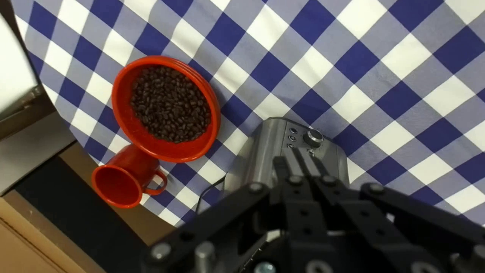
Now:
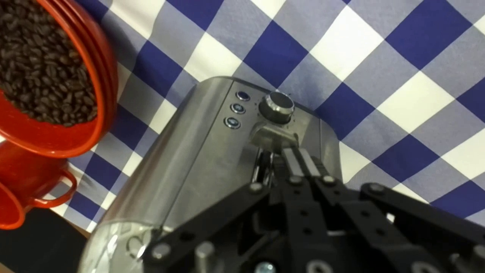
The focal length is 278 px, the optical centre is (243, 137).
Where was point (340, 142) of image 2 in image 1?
[347, 158]
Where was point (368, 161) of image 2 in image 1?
[364, 171]
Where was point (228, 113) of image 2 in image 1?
[288, 141]
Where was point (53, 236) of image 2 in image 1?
[109, 224]
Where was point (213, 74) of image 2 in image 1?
[272, 115]
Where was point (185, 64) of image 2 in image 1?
[254, 108]
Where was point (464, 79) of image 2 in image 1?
[419, 126]
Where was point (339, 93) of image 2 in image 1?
[348, 130]
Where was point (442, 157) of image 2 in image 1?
[409, 170]
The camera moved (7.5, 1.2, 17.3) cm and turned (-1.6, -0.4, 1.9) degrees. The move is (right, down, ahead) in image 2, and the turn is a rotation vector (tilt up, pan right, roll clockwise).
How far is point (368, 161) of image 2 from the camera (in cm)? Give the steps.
Match in image 1: (364, 171)
Lens distortion: small
Without the rotation = (364, 171) rotated by (1.6, 0.4, -1.9) degrees = (367, 159)
Shift in y = 159 − 161 = -2 px, too small to triangulate
Depth ≈ 28.7 cm
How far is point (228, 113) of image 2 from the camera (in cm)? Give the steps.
Match in image 1: (288, 141)
Lens distortion: small
Without the rotation = (288, 141) rotated by (1.6, 0.4, -1.9) degrees = (290, 132)
Shift in x = 290 − 228 = 62 px
Pixels from centre = 290 − 243 = 47 px
Depth = (focal length × move right − pixels from centre × move ahead) / shift = (278 × 7.5 − 47 × 17.3) / 62 = (2085 − 813.1) / 62 = 1271.9 / 62 = 20.5 cm
